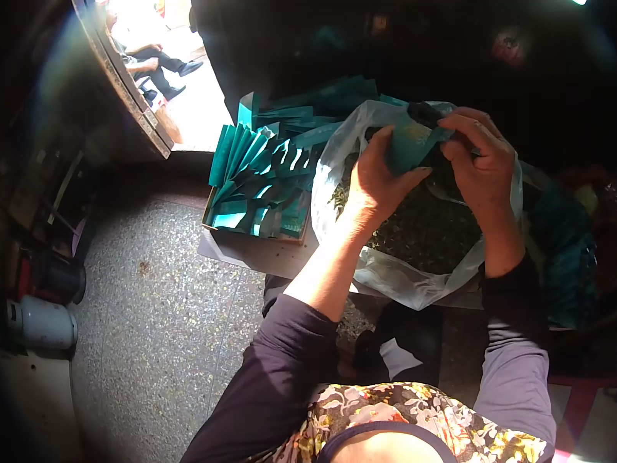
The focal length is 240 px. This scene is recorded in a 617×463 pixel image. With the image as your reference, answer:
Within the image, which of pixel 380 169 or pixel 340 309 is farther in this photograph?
pixel 340 309

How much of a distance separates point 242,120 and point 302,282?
416mm

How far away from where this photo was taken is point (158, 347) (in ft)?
3.036

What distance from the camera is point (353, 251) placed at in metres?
0.282

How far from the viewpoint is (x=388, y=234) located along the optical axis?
34.1 centimetres

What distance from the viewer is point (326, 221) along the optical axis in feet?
1.171

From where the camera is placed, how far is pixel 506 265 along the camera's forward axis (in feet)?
0.626

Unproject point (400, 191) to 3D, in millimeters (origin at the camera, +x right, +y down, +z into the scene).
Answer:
(110, -49, 265)

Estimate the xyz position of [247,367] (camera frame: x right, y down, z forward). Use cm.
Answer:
(-7.3, 15.1, 22.9)

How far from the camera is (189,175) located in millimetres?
2290

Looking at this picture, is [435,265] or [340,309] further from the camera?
[435,265]

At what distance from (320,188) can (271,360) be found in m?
0.249

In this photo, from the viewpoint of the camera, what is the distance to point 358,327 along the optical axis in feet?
2.901

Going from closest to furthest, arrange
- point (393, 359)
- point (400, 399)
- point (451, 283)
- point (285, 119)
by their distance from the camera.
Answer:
point (400, 399) → point (451, 283) → point (393, 359) → point (285, 119)

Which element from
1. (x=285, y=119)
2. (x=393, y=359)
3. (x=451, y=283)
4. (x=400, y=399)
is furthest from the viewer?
(x=285, y=119)

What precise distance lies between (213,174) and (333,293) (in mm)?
346

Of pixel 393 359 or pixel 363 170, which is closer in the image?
pixel 363 170

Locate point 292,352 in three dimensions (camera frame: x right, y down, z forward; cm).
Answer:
(-2.3, 14.5, 25.7)

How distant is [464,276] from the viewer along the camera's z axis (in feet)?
1.077

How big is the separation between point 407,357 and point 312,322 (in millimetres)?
260

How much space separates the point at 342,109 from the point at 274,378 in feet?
1.675

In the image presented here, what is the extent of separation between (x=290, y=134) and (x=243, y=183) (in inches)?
6.45

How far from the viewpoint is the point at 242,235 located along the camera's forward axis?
463 mm
